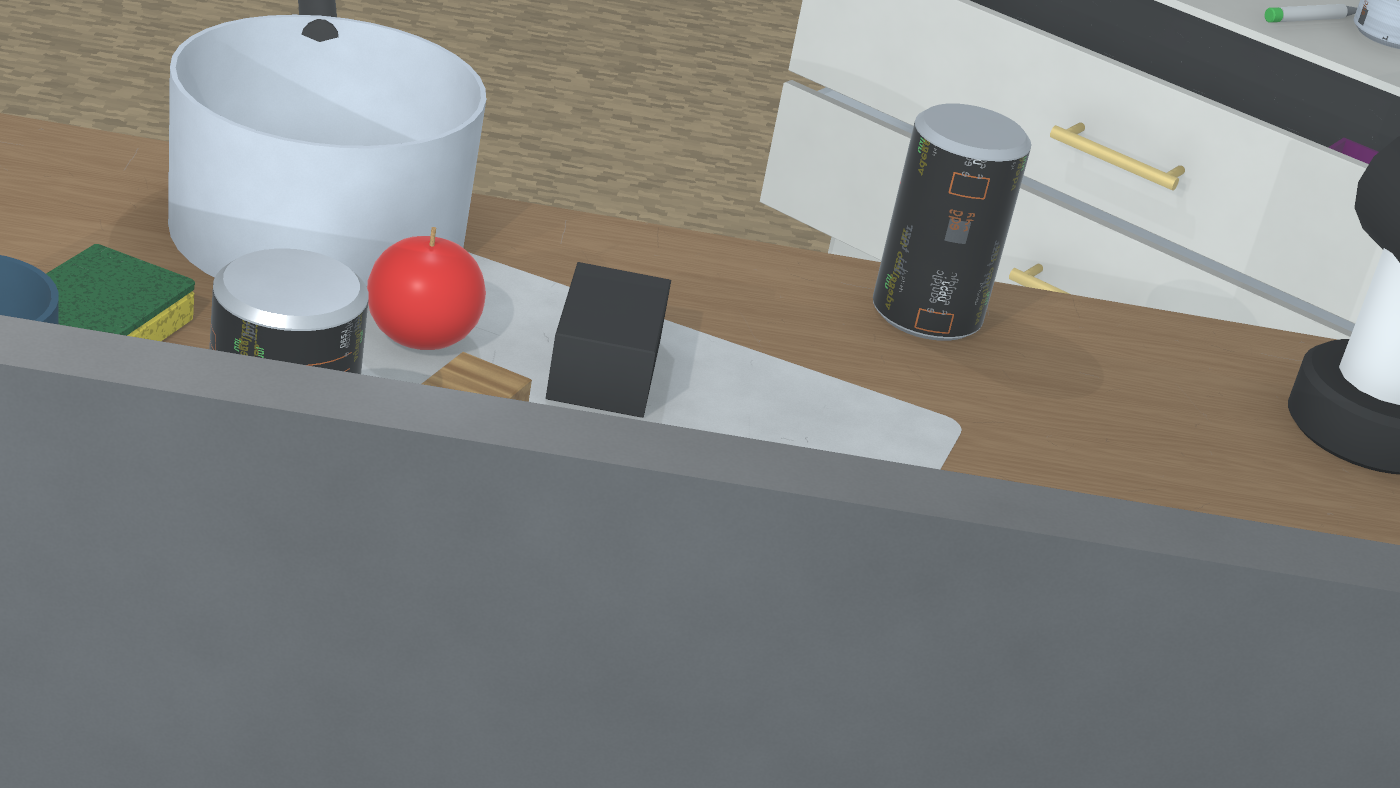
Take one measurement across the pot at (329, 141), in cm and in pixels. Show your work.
Physical size ≈ 16.3 cm
Endpoints: (169, 132), (477, 151)
Size in the image = sqrt((477 - 169)^2 + (151 - 132)^2) = 309 px
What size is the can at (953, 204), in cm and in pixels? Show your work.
Physical size ≈ 13.4 cm
Endpoints: (917, 336), (980, 107)
Size in the image = sqrt((980 - 917)^2 + (336 - 107)^2) = 238 px
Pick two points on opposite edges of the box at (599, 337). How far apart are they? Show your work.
Physical size ≈ 5.2 cm
Endpoints: (557, 329), (658, 349)
Size in the image = sqrt((658 - 557)^2 + (349 - 329)^2) = 103 px
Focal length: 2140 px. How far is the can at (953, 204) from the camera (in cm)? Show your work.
Distance = focal length * physical size / size in the image = 2140 * 13.4 / 238 = 120.5 cm
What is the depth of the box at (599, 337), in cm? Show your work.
Distance = focal length * physical size / size in the image = 2140 * 5.2 / 103 = 108.0 cm
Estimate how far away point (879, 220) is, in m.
1.93
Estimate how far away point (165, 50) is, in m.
3.03
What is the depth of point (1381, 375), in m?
1.18
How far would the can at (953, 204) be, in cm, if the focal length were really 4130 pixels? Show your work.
Distance = focal length * physical size / size in the image = 4130 * 13.4 / 238 = 232.5 cm
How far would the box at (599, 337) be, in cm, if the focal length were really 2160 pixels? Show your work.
Distance = focal length * physical size / size in the image = 2160 * 5.2 / 103 = 109.0 cm
